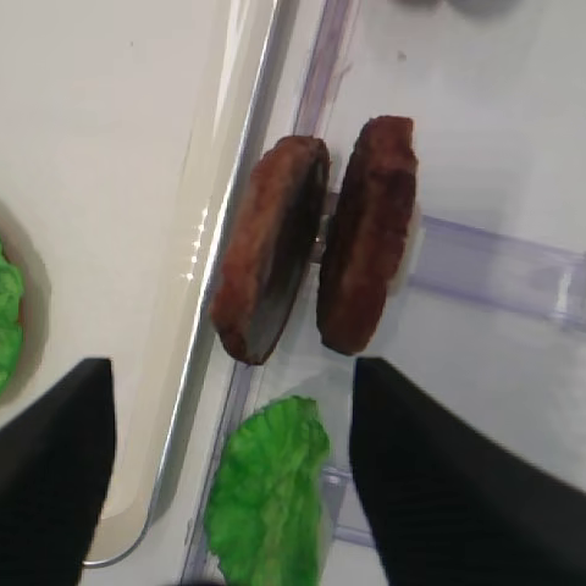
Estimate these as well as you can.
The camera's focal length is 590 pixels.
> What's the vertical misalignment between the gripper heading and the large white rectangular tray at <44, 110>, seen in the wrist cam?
3.6 centimetres up.
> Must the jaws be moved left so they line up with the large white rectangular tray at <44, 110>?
Yep.
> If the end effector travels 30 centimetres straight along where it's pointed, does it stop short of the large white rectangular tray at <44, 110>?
Nope.
